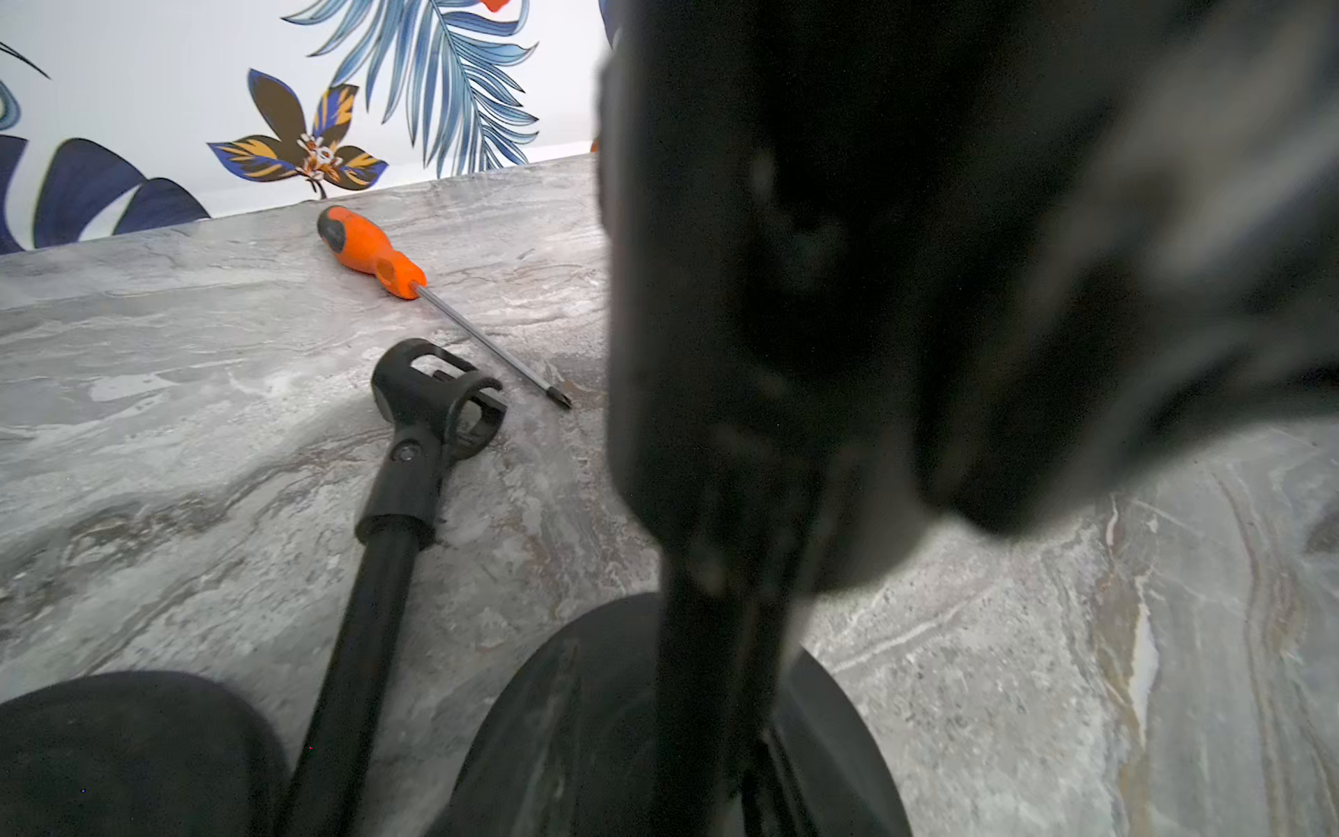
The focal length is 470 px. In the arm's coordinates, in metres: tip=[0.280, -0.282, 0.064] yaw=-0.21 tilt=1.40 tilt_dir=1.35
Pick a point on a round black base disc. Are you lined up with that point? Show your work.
Round black base disc: pixel (527, 771)
Where the gripper would land if lowered vertically: (645, 767)
Gap right in the image ≈ -0.019 m
Gap up in the image ≈ -0.025 m
Image right, in the arm's axes = (cos(yaw), sin(yaw)) = (cos(-0.21), sin(-0.21)) = (0.978, -0.208)
Image up, in the arm's axes = (-sin(yaw), cos(yaw)) = (0.208, 0.978)
Move = gap right × image right + gap up × image up = -0.019 × (0.978, -0.208) + (-0.025) × (0.208, 0.978) = (-0.024, -0.020) m
Target = tip + move = (0.280, -0.282) + (-0.024, -0.020) = (0.256, -0.302) m
Length of the move = √((-0.024)² + (-0.020)²) = 0.031 m
Lined up (within 0.02 m)? 0.031 ≥ 0.02, so no
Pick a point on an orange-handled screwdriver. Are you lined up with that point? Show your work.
Orange-handled screwdriver: pixel (356, 239)
Where the gripper would land if lowered vertically: (645, 767)
Gap right in the image ≈ -0.198 m
Gap up in the image ≈ 0.256 m
Image right, in the arm's axes = (cos(yaw), sin(yaw)) = (cos(-0.21), sin(-0.21)) = (0.978, -0.208)
Image up, in the arm's axes = (-sin(yaw), cos(yaw)) = (0.208, 0.978)
Move = gap right × image right + gap up × image up = -0.198 × (0.978, -0.208) + 0.256 × (0.208, 0.978) = (-0.140, 0.292) m
Target = tip + move = (0.280, -0.282) + (-0.140, 0.292) = (0.140, 0.010) m
Length of the move = √((-0.140)² + 0.292²) = 0.324 m
Lined up (within 0.02 m)? 0.324 ≥ 0.02, so no
